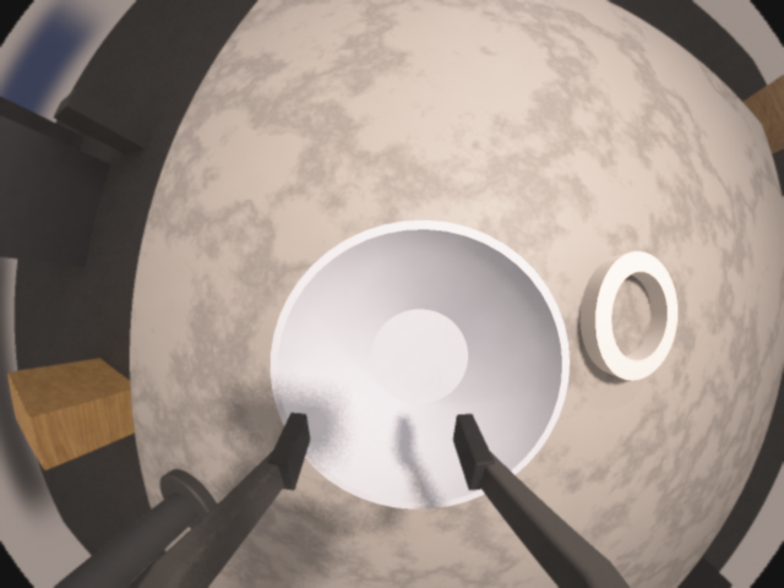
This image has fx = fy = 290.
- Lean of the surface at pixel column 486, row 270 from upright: 29 deg
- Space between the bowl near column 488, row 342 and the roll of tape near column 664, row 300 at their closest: 0.071 meters
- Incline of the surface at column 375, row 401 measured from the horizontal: 54 deg
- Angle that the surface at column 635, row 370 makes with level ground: 0 deg
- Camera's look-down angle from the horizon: 85 deg
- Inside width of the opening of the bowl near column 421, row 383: 0.158 meters
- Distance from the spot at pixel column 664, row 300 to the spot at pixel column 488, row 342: 0.182 meters
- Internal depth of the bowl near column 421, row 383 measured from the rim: 0.069 meters
